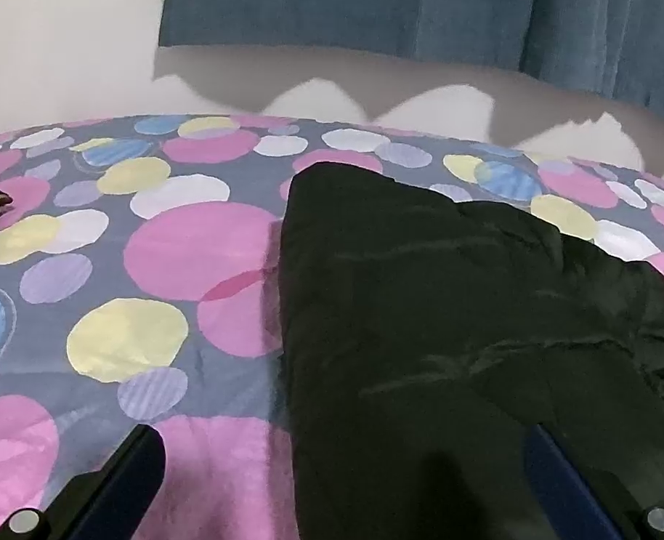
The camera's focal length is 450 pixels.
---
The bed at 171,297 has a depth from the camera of 37.0 cm.
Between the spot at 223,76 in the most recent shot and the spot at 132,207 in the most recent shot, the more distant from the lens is the spot at 223,76 in the most recent shot.
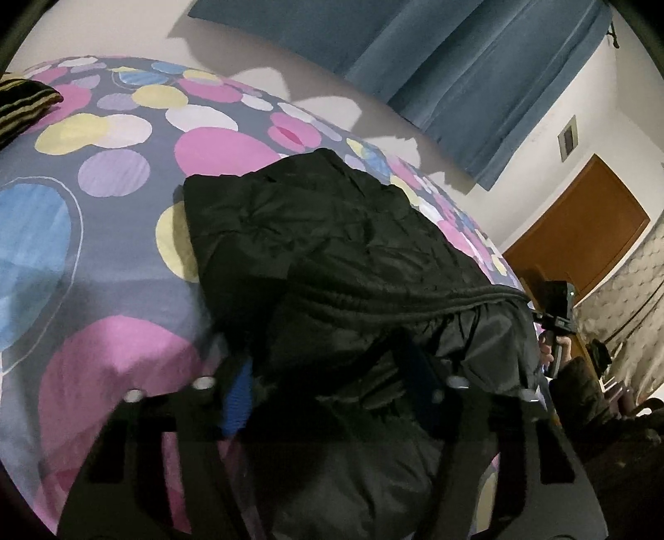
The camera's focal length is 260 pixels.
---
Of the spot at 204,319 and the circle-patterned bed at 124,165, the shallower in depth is the spot at 204,319.
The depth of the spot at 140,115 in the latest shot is 21.8 cm.
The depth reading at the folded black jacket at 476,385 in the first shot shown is 17.9 cm.
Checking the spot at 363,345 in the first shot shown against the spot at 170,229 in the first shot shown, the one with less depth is the spot at 363,345 in the first shot shown.
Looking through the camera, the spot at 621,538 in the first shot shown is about 5.6 cm away.
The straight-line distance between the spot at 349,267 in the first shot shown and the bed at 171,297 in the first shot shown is 18.4 cm.
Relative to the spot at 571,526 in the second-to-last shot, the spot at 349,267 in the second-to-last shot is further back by 18.9 cm.
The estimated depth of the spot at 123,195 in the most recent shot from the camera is 15.2 cm.
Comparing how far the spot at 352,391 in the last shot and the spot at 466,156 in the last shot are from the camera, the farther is the spot at 466,156 in the last shot.
